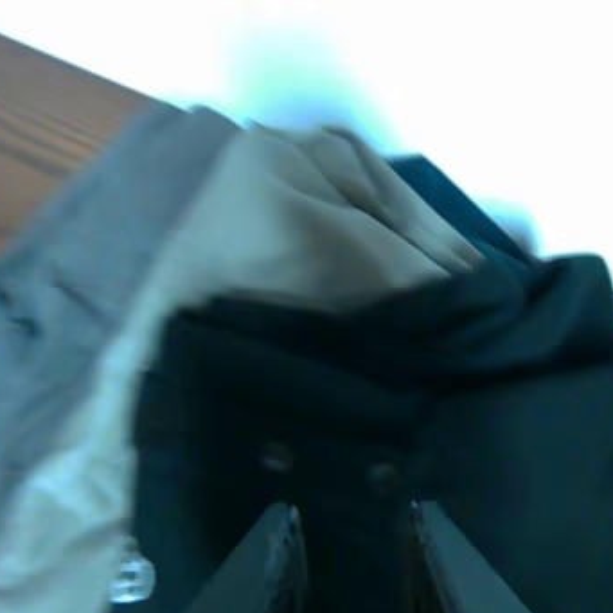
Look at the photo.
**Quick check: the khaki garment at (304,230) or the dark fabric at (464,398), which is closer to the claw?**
The dark fabric

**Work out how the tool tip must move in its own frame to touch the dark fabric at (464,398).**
Right 4.3 cm; down 5.3 cm; forward 12.0 cm

